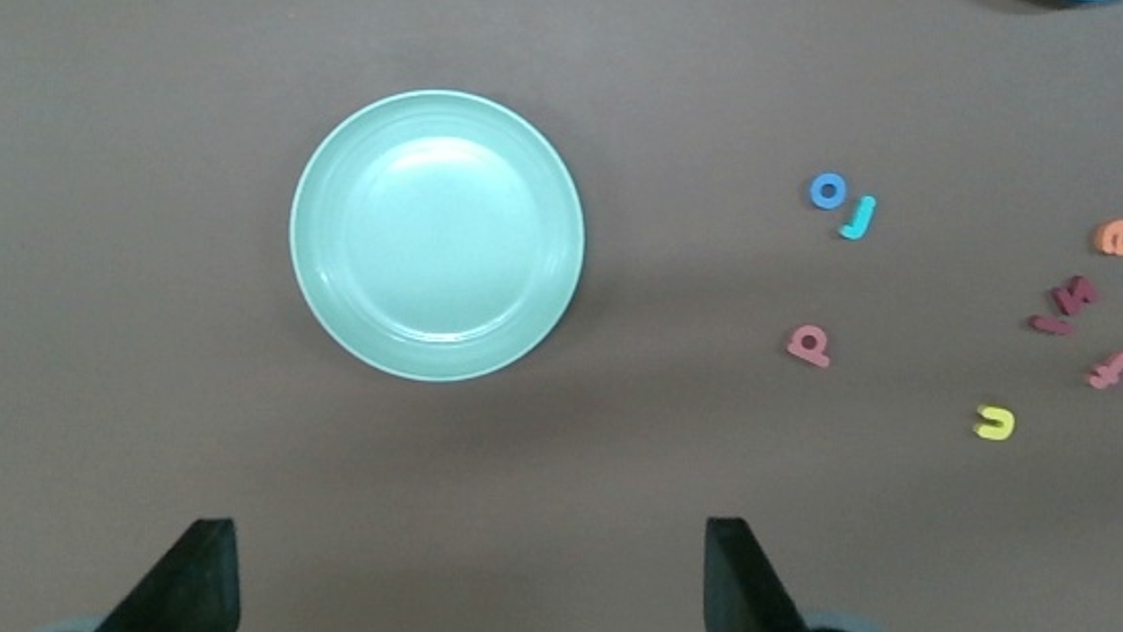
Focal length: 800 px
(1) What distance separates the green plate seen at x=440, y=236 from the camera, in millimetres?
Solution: 553 mm
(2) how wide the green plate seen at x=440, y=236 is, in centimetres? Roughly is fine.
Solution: 20 cm
